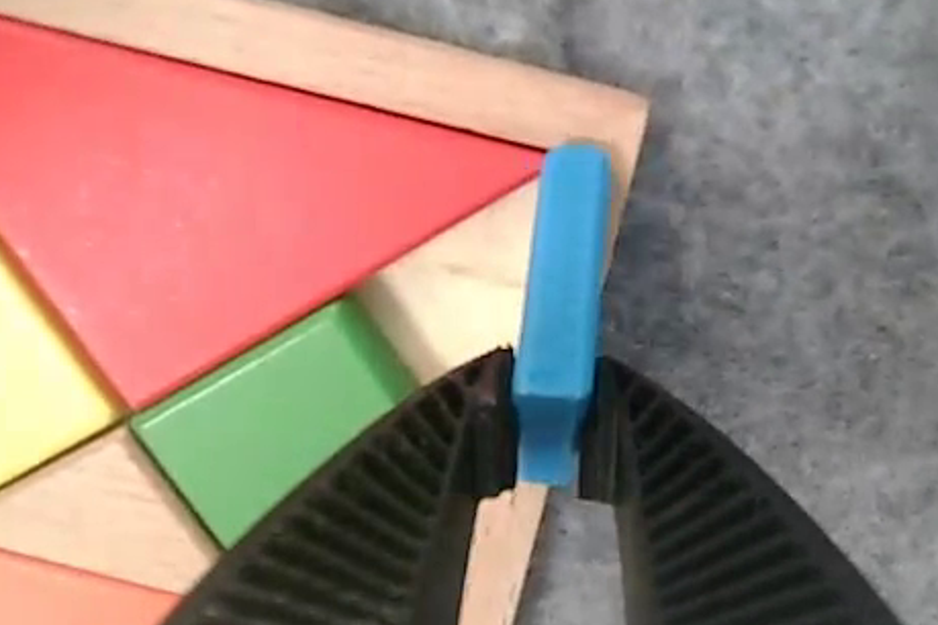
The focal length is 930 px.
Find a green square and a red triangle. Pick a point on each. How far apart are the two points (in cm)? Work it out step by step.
Green square: at (268, 421), depth ~ 13.5 cm
Red triangle: at (205, 184), depth ~ 12.6 cm
Difference in the image plane ~ 3.4 cm
Depth difference = 13.5 - 12.6 = 0.9 cm
Straight-line distance = sqrt(difference in the image plane**2 + depth difference**2) = sqrt(3.4**2 + 0.9**2) = 3.5 cm
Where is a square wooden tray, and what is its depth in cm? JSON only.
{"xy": [330, 50], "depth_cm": 12.1}
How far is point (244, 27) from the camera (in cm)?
12.0
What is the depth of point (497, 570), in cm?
14.2
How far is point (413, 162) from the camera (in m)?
0.124
